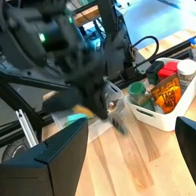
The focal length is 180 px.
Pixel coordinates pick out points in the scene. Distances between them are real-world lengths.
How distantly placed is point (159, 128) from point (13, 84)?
43.3 cm

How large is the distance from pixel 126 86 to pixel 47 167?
0.57 meters

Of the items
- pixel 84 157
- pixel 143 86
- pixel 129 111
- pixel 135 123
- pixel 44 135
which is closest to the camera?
pixel 84 157

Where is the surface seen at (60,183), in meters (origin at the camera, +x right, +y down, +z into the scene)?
(-0.014, 0.033, 0.070)

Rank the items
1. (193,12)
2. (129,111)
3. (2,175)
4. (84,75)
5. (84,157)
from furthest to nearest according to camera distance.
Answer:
1. (193,12)
2. (129,111)
3. (84,75)
4. (84,157)
5. (2,175)

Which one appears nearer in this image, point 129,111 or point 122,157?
point 122,157

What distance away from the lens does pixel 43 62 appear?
0.849 ft

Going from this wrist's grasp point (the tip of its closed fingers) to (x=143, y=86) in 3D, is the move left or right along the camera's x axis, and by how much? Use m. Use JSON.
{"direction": "right", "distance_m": 0.088}

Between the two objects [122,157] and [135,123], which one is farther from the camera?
[135,123]

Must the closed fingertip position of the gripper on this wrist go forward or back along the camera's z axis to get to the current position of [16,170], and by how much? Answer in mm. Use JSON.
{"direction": "back", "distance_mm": 61}

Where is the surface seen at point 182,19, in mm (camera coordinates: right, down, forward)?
(1247, -1162, 2466)

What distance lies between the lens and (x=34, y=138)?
57.4 cm

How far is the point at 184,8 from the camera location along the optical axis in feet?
8.75

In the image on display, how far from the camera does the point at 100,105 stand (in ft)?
1.12

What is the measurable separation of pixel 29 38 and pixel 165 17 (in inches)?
117.44

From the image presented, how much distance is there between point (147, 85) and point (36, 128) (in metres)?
0.40

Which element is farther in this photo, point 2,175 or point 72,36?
point 72,36

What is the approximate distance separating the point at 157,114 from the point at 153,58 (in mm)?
327

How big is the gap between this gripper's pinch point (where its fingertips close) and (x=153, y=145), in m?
0.35

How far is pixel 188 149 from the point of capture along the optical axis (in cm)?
8.6

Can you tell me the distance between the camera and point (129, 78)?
605 mm

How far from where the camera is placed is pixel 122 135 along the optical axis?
0.48 metres

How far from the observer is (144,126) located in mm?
474

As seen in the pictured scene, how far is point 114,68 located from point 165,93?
0.17 metres

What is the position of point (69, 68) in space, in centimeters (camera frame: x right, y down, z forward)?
(-4.5, -4.9, 30.1)

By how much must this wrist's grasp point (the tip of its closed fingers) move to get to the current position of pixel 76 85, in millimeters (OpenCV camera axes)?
(-58, -39, 205)

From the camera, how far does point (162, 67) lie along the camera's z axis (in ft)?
1.57
